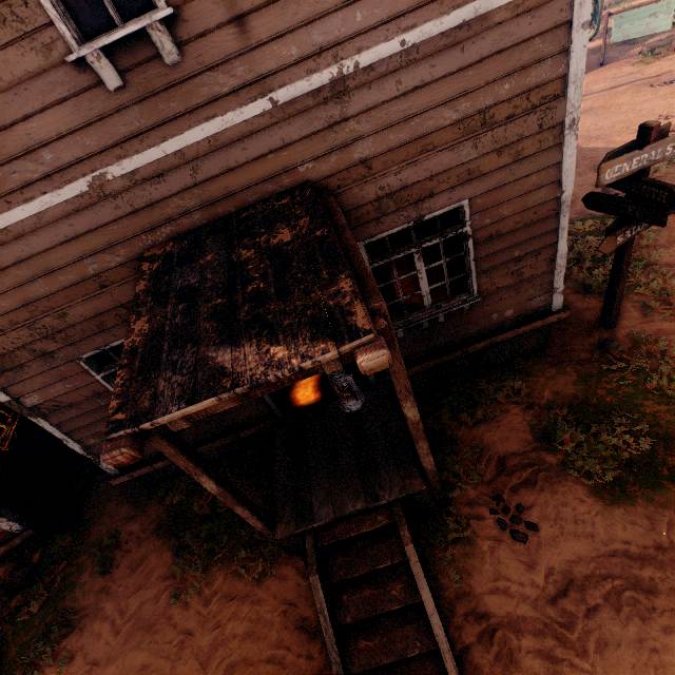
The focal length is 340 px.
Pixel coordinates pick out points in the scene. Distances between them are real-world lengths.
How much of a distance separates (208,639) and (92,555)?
296 centimetres

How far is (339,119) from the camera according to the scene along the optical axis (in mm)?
3389

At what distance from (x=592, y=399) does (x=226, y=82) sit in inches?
246

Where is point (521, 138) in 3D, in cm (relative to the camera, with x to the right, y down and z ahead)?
(207, -223, 379)

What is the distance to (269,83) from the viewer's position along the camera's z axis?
3.14m

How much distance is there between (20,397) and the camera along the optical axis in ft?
15.5

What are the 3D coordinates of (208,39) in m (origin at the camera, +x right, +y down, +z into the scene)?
(-1.11, -2.56, 2.90)

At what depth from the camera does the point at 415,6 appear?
117 inches

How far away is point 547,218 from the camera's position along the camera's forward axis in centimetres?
445

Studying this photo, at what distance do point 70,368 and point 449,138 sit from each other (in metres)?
5.57

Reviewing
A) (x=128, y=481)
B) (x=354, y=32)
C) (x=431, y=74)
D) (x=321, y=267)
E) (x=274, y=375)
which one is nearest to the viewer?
(x=274, y=375)

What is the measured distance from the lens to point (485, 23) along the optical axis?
313 centimetres

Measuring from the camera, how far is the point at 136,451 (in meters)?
2.38

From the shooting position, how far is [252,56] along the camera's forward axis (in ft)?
9.87

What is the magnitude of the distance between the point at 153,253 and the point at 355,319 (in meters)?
2.68

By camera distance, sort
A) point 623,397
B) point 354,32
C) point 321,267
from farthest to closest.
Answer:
point 623,397
point 354,32
point 321,267

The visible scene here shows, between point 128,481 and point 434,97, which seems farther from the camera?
point 128,481

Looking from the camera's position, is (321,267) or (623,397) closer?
(321,267)

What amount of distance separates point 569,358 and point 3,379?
8519 mm

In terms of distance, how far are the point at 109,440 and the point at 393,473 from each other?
3233 millimetres

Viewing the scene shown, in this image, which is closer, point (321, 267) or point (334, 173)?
point (321, 267)

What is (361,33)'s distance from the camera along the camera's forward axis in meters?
3.03

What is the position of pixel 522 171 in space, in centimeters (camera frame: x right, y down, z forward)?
(220, -197, 401)
